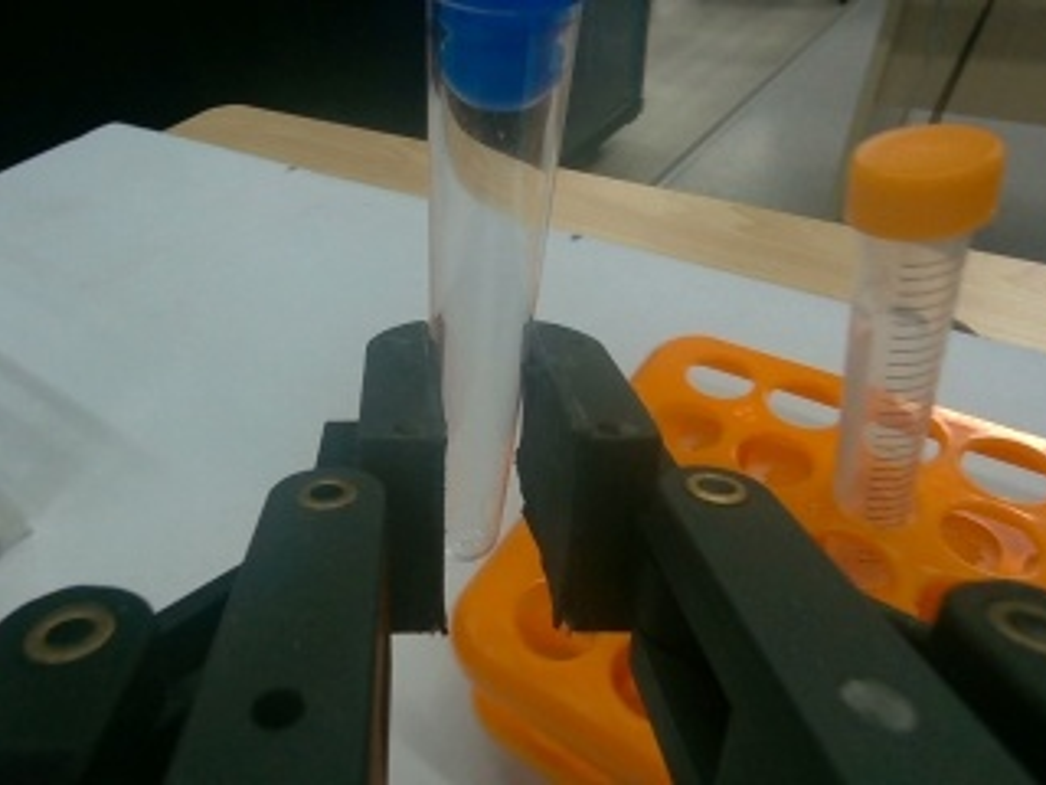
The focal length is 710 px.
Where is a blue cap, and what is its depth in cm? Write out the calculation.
Position in the image: (501, 57)
Opposite edges: (439, 55), (563, 55)
Size in the image = 563 - 439 = 124 px
Actual size ≈ 1.1 cm
Distance = focal length × actual size / size in the image = 710 × 1.1 / 124 = 6.3 cm
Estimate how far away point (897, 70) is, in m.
1.200
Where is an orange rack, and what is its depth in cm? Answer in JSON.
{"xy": [560, 678], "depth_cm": 14.1}
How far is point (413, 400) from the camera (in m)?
0.085
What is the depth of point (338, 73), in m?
1.191
